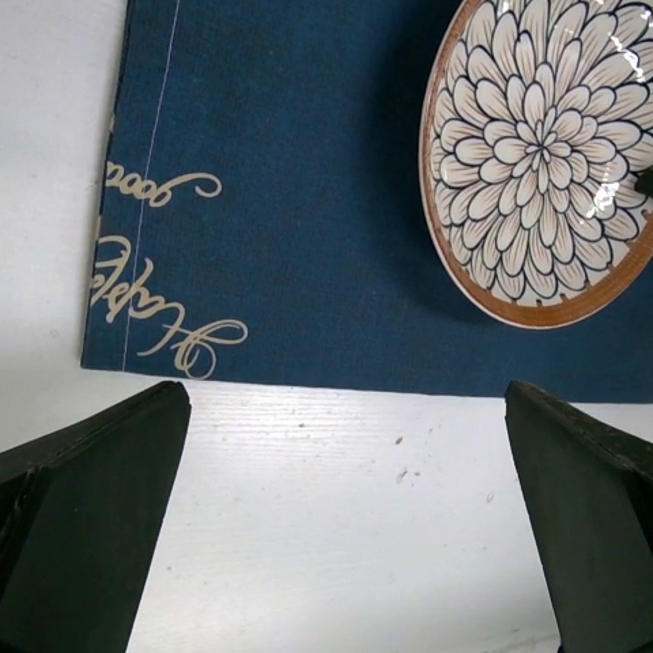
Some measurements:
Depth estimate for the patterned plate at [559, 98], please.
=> about 0.306 m
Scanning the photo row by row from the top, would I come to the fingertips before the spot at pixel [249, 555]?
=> yes
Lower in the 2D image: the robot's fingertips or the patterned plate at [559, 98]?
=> the robot's fingertips
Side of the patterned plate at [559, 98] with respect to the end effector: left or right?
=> right
